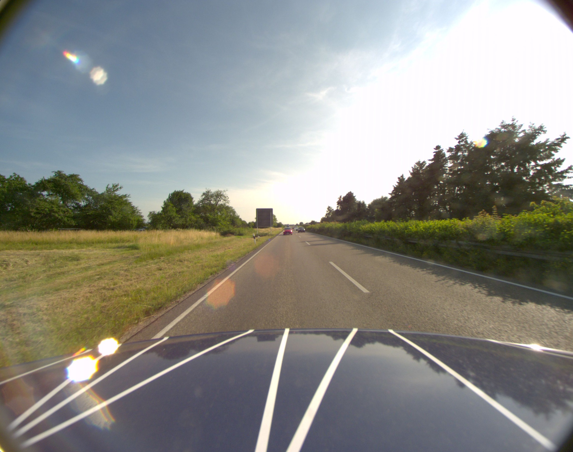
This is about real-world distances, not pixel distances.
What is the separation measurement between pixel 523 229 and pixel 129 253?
60.1ft

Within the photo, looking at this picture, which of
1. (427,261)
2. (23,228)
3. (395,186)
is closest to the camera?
(427,261)

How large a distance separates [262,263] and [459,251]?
7.98m

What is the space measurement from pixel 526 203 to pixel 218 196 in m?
52.8

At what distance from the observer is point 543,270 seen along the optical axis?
17.1 feet

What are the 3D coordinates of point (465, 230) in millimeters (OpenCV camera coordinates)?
(6644, 100, 7508)

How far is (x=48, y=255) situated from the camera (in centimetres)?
1273

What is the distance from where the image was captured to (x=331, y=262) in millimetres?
9000

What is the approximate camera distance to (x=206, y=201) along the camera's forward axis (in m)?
48.7

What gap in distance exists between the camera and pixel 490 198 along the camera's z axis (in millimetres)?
25638

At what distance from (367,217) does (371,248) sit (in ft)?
220

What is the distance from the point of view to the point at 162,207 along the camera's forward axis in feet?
113

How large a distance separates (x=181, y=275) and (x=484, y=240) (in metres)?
10.4

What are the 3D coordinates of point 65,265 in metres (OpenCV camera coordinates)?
(-11.09, 1.88, 10.05)

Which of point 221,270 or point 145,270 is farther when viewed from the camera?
point 145,270

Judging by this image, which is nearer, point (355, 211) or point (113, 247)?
point (113, 247)

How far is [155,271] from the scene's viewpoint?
8973mm

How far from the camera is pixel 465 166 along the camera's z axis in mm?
29394

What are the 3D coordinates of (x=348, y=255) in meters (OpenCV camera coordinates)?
(3.38, 1.48, 11.09)

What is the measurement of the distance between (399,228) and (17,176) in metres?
65.6

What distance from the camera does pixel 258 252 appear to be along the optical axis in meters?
13.1

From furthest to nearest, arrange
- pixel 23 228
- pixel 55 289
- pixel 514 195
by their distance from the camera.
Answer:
pixel 23 228 > pixel 514 195 > pixel 55 289

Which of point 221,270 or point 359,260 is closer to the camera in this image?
point 221,270
